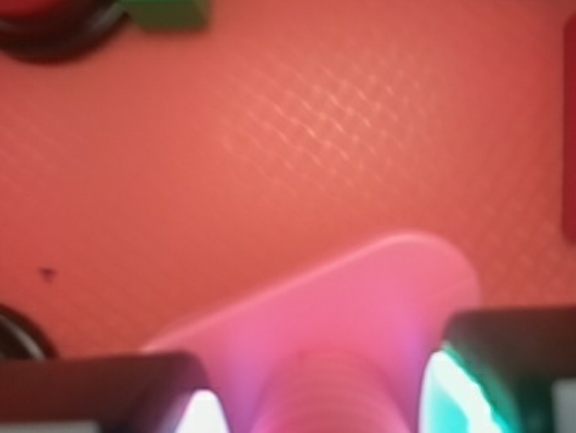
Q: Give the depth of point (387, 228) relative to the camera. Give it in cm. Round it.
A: 22 centimetres, roughly.
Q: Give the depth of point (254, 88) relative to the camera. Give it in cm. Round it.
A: 23 centimetres, roughly.
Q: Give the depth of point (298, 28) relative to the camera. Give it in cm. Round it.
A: 23 centimetres, roughly.
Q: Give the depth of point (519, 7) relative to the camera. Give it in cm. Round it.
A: 22 centimetres, roughly.
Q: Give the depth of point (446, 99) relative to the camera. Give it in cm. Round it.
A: 22 centimetres, roughly.
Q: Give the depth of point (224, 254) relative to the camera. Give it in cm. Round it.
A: 23 centimetres, roughly.
